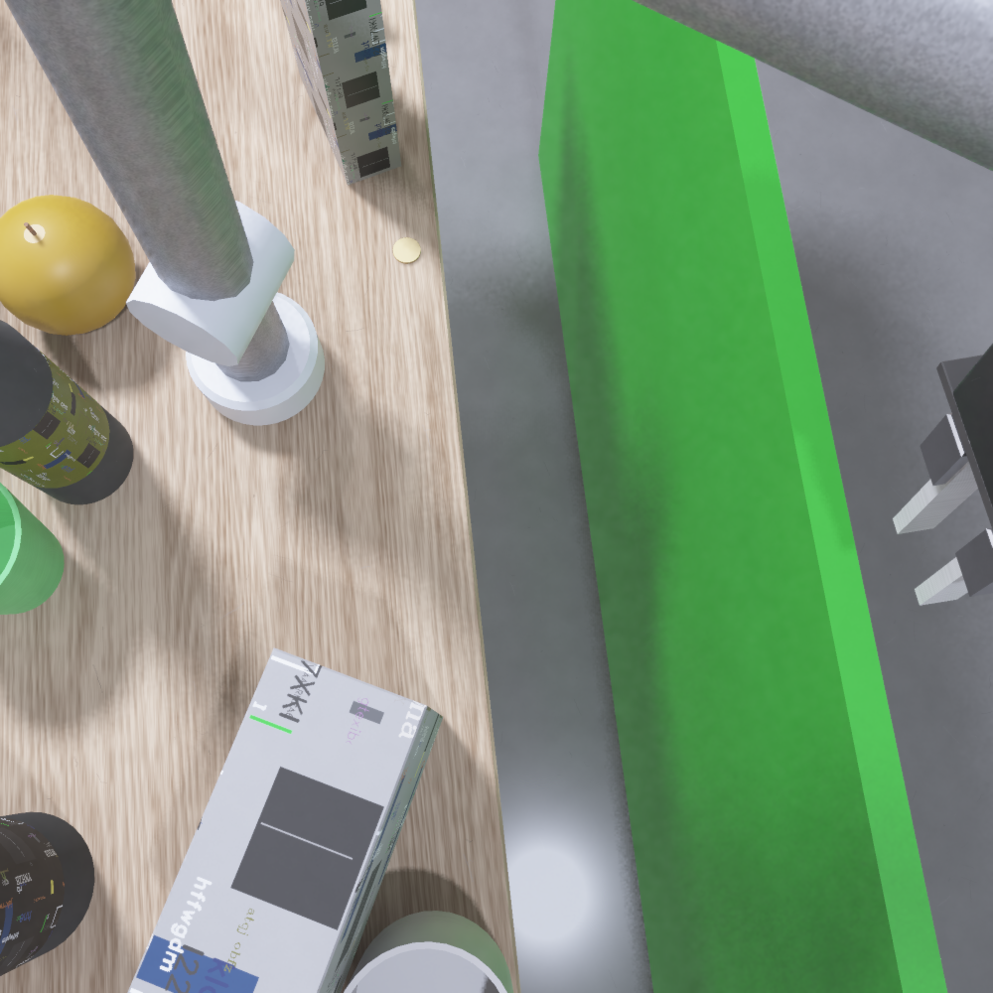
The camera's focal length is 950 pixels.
- measured depth of point column 79, row 392 (inches): 20.0
- measured depth of the coin @ column 406, row 250 (inches): 24.3
- measured depth of point column 173, row 976 (inches): 13.1
- measured depth of point column 904, row 487 (inches): 49.9
- measured depth of point column 937, row 498 (inches): 15.4
